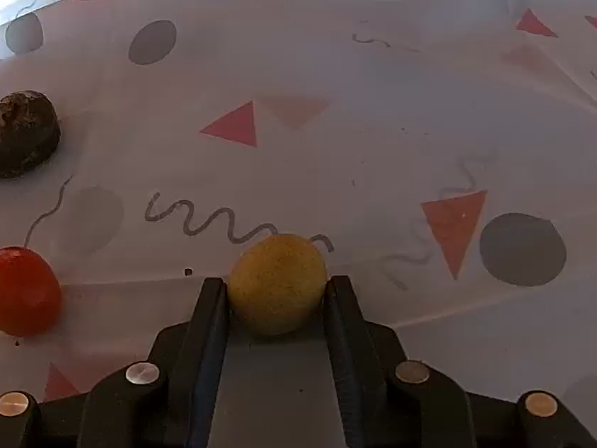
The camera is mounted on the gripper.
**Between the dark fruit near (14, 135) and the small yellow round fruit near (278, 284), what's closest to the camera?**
The small yellow round fruit

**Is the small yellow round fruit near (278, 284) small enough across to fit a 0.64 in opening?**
No

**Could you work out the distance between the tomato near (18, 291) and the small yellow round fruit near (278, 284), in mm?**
78 mm

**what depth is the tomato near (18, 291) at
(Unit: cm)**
11.1 cm

